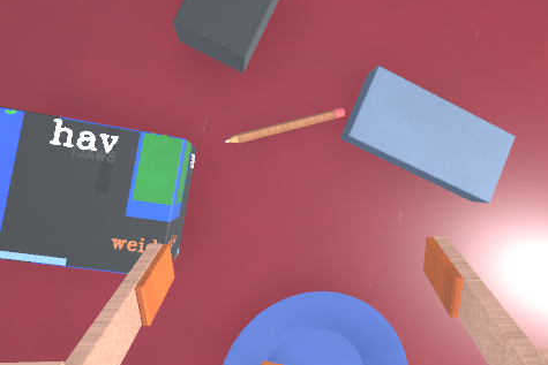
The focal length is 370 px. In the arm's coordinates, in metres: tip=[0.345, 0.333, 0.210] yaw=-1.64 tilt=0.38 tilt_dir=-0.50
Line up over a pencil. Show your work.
Pencil: pixel (286, 126)
Where the gripper would land: (260, 211)
Offset right in the image ≈ 0.021 m
Offset up in the image ≈ 0.067 m
Image right, in the arm's axes = (cos(yaw), sin(yaw)) = (cos(-1.64), sin(-1.64)) = (-0.069, -0.998)
Image up, in the arm's axes = (-sin(yaw), cos(yaw)) = (0.998, -0.069)
Move = offset right × image right + offset up × image up = 0.021 × (-0.069, -0.998) + 0.067 × (0.998, -0.069) = (0.065, -0.026) m
New position = tip + move = (0.345, 0.333) + (0.065, -0.026) = (0.410, 0.307) m
Length of the move = √(0.065² + (-0.026)²) = 0.070 m
Lined up before moving (within 0.02 m)? 0.070 ≥ 0.02, so no
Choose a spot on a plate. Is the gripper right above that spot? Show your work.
Plate: pixel (320, 347)
Where the gripper would land: (260, 211)
Offset right in the image ≈ 0.044 m
Offset up in the image ≈ -0.109 m
Image right, in the arm's axes = (cos(yaw), sin(yaw)) = (cos(-1.64), sin(-1.64)) = (-0.069, -0.998)
Image up, in the arm's axes = (-sin(yaw), cos(yaw)) = (0.998, -0.069)
Move = offset right × image right + offset up × image up = 0.044 × (-0.069, -0.998) + (-0.109) × (0.998, -0.069) = (-0.112, -0.036) m
New position = tip + move = (0.345, 0.333) + (-0.112, -0.036) = (0.233, 0.297) m
Length of the move = √((-0.112)² + (-0.036)²) = 0.118 m
Lined up (within 0.02 m)? 0.118 ≥ 0.02, so no
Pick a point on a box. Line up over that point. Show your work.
Box: pixel (89, 191)
Where the gripper would land: (260, 211)
Offset right in the image ≈ -0.100 m
Offset up in the image ≈ 0.021 m
Image right, in the arm's axes = (cos(yaw), sin(yaw)) = (cos(-1.64), sin(-1.64)) = (-0.069, -0.998)
Image up, in the arm's axes = (-sin(yaw), cos(yaw)) = (0.998, -0.069)
Move = offset right × image right + offset up × image up = -0.100 × (-0.069, -0.998) + 0.021 × (0.998, -0.069) = (0.028, 0.098) m
New position = tip + move = (0.345, 0.333) + (0.028, 0.098) = (0.373, 0.431) m
Length of the move = √(0.028² + 0.098²) = 0.102 m
Lined up before moving (within 0.02 m)? 0.102 ≥ 0.02, so no
